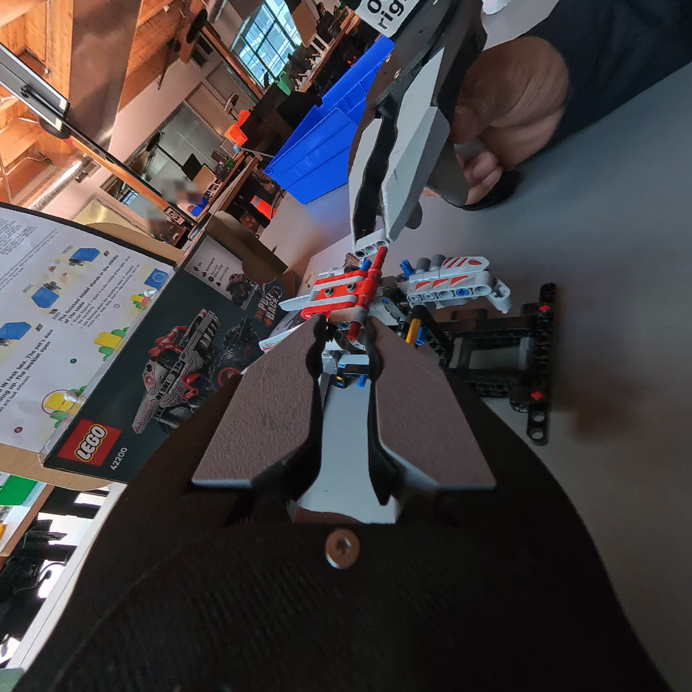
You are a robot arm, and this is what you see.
Input: Along the viewing direction, how far away is the partly built lego truck at (449, 288)?
Output: 12.9 cm
Input: Tell me the distance from the viewpoint to the beam at (371, 243).
Output: 15.5 cm
Input: Which is the far one, the blue bin at (322, 142) or the spot at pixel (305, 43)?
Output: The spot at pixel (305, 43)
Input: Which sits in front relative to the camera, the spot at pixel (115, 75) or the spot at pixel (622, 532)?
Output: The spot at pixel (622, 532)
Input: Is the spot at pixel (538, 451) more distant from the camera than 6.4 cm? Answer yes or no.
Output: Yes
